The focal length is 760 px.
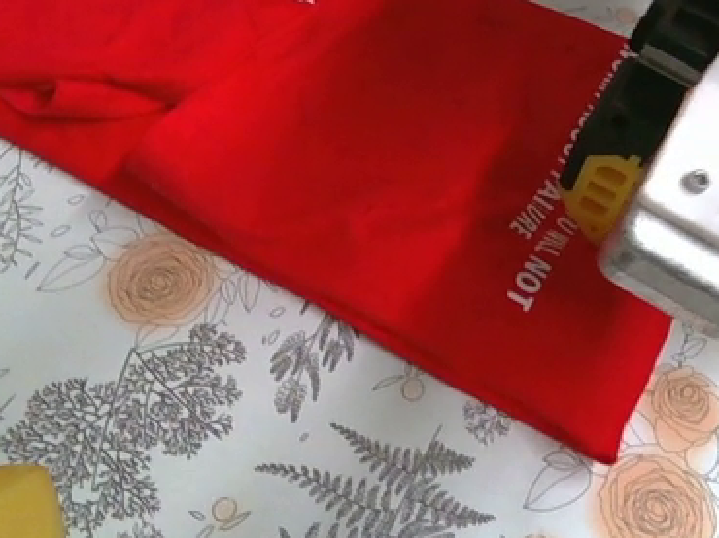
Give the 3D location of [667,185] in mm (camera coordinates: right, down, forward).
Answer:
(73, -20, 173)

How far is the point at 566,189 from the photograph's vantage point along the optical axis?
26.5 centimetres

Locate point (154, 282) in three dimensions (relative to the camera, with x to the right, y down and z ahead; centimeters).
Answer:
(-7.7, 0.5, 29.3)

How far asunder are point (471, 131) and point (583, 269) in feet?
0.263

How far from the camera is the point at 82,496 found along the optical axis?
0.252 meters

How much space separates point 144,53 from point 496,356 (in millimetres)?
205

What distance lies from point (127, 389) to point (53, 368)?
0.091ft

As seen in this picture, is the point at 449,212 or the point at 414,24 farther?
the point at 414,24

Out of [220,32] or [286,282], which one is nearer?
[286,282]

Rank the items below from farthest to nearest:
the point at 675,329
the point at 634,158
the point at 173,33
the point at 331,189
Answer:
the point at 173,33
the point at 331,189
the point at 675,329
the point at 634,158

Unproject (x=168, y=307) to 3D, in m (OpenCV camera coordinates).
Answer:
(-0.070, 0.014, 0.288)

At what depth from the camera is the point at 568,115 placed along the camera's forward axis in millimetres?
330

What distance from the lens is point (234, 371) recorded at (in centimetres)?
27.4

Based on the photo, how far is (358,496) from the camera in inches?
9.90

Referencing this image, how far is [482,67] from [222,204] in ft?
0.460

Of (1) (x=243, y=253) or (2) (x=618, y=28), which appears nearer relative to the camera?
(1) (x=243, y=253)

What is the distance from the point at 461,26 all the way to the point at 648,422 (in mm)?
203

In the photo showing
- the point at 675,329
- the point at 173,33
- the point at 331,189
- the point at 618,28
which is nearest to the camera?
the point at 675,329

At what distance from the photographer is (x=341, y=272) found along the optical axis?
0.922ft

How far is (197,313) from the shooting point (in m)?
0.287

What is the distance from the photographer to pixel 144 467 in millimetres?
257

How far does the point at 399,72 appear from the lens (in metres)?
0.341
